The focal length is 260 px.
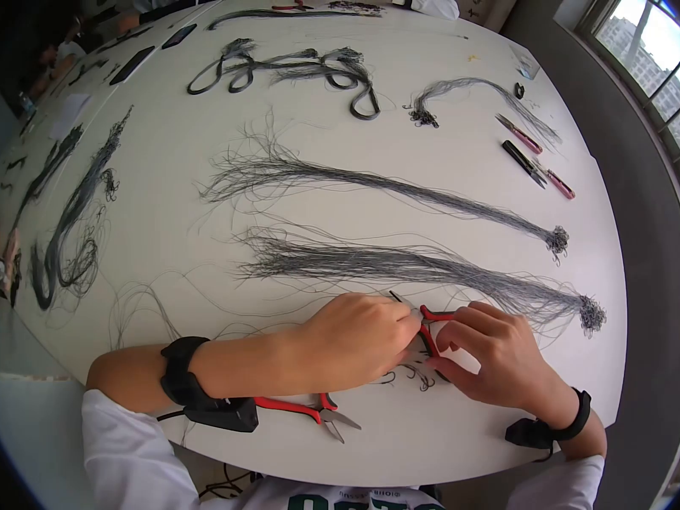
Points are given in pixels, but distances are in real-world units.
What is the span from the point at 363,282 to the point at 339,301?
0.219 ft

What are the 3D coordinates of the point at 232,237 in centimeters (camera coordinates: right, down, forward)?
(-11.6, -1.9, 26.5)

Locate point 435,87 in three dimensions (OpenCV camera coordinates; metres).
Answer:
(0.156, -0.285, 0.356)

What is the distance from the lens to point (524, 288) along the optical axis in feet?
0.864

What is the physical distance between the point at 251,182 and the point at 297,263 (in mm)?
114

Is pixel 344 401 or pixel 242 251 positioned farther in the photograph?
pixel 242 251

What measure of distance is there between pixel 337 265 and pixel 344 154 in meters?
0.138

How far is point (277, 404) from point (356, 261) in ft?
0.526

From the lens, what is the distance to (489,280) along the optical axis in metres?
0.265

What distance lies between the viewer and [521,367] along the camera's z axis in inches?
6.07

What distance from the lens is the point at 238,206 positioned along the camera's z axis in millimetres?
275

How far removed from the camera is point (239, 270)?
25.5 cm

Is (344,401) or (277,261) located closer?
(344,401)

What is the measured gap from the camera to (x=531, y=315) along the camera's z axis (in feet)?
0.837

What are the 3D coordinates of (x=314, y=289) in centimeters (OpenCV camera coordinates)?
(-2.5, 3.3, 25.4)

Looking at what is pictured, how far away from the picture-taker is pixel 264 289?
0.825 ft

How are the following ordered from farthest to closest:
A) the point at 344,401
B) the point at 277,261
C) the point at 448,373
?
1. the point at 277,261
2. the point at 344,401
3. the point at 448,373

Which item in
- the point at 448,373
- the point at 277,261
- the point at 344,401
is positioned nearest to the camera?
the point at 448,373

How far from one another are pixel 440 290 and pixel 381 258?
7.1cm

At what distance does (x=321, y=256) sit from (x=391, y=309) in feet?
0.336

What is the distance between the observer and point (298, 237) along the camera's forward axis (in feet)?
0.876

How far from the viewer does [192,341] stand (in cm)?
17.7

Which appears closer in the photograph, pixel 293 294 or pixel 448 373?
pixel 448 373
